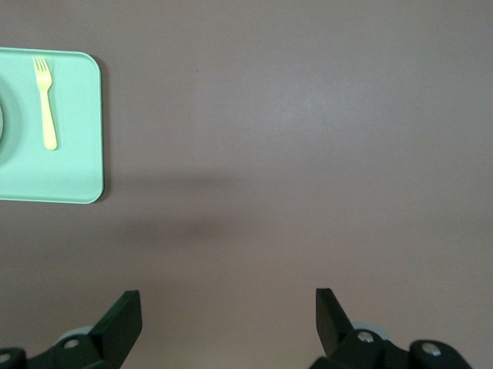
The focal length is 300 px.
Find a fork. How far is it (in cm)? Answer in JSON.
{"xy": [45, 100], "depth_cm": 52.0}
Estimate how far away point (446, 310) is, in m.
0.59
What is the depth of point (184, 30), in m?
0.51
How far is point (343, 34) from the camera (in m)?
0.51
